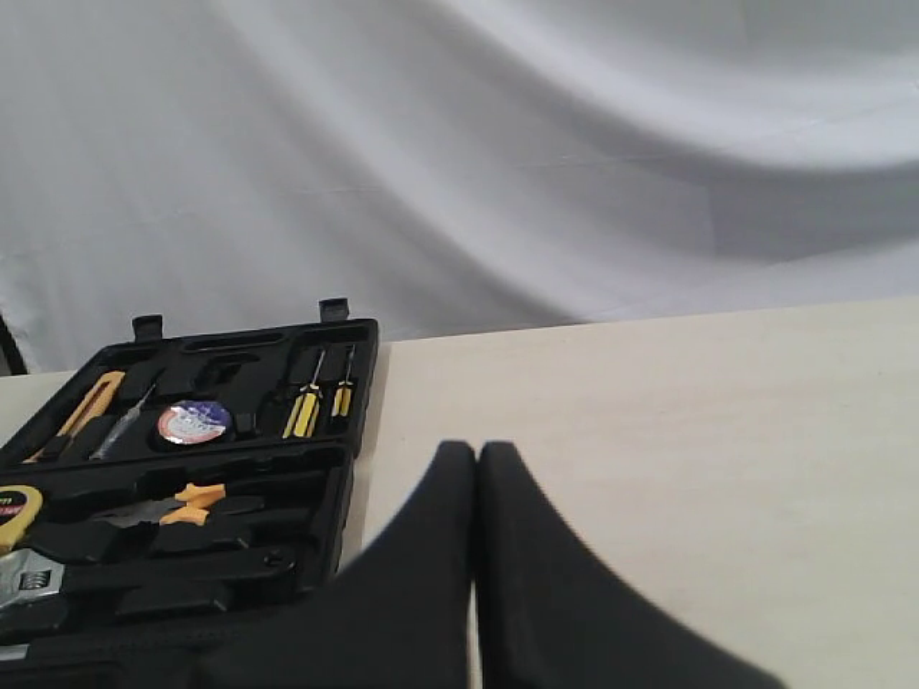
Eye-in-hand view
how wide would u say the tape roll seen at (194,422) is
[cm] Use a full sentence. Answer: The width of the tape roll seen at (194,422) is 5.4 cm.
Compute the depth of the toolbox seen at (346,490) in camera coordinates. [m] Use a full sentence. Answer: In camera coordinates, the toolbox seen at (346,490) has a depth of 0.459 m.
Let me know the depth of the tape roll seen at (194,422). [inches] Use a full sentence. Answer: Relative to the camera, the tape roll seen at (194,422) sits at a depth of 21.2 in.
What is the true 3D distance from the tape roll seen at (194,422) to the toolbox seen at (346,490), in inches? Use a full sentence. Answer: A straight line from the tape roll seen at (194,422) to the toolbox seen at (346,490) would be 6.1 in long.
